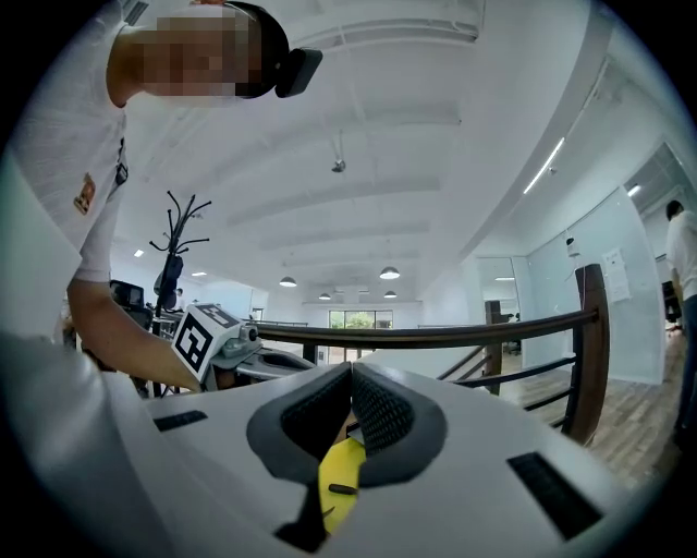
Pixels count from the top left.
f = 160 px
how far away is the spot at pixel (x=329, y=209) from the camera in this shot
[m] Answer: 3.945 m.
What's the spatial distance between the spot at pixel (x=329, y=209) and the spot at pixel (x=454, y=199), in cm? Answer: 283.4 cm.
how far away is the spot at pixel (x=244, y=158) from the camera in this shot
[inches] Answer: 95.0 in.
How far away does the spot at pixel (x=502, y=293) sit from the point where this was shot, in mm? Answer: 3305 mm.
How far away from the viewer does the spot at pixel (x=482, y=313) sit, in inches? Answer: 111.6 in.
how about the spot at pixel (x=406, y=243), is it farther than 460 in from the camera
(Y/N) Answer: N.
